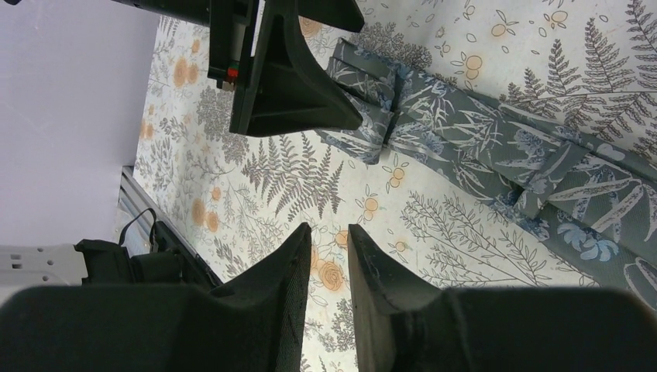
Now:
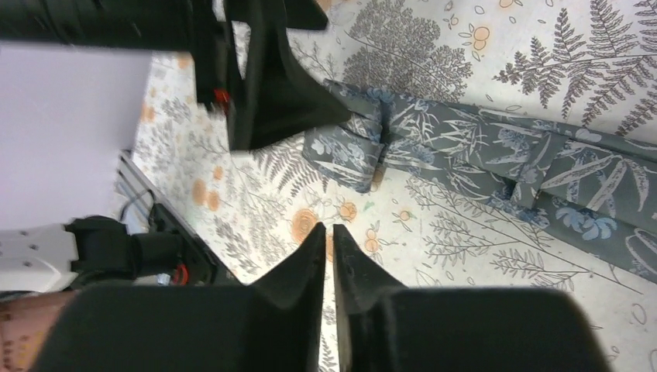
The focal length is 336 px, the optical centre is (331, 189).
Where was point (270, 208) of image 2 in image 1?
[268, 232]
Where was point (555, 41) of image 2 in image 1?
[550, 73]
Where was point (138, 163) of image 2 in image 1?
[139, 179]
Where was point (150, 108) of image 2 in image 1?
[149, 125]
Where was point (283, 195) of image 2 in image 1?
[280, 219]
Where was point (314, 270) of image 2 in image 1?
on the gripper
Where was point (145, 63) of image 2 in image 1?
[143, 80]
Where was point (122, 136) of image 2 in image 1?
[123, 152]
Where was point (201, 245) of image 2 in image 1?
[202, 265]
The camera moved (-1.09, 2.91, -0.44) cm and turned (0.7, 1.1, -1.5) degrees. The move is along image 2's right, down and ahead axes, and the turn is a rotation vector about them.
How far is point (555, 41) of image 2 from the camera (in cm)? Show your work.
Same point in image 1: (550, 73)
Lens distortion: small
Corrected for the turn = (550, 73) rotated by (-0.7, -1.1, 1.5) degrees = (543, 85)
Disparity in y = 85 − 41 = 44 px
Pixels from centre = 85 − 189 = -104 px
Depth = (focal length × move down − pixels from centre × move ahead) / disparity = (336 × 2.91 − (-104) × (-0.44)) / 44 = (977.76 − 45.76) / 44 = 932 / 44 = 21.2 cm
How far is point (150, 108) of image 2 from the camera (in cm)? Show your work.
Same point in image 1: (149, 125)
Lens distortion: small
Corrected for the turn = (149, 125) rotated by (-0.7, -1.1, 1.5) degrees = (143, 124)
Disparity in y = 124 − 108 = 16 px
Pixels from centre = 124 − 189 = -65 px
Depth = (focal length × move down − pixels from centre × move ahead) / disparity = (336 × 2.91 − (-65) × (-0.44)) / 16 = (977.76 − 28.6) / 16 = 949.16 / 16 = 59.3 cm
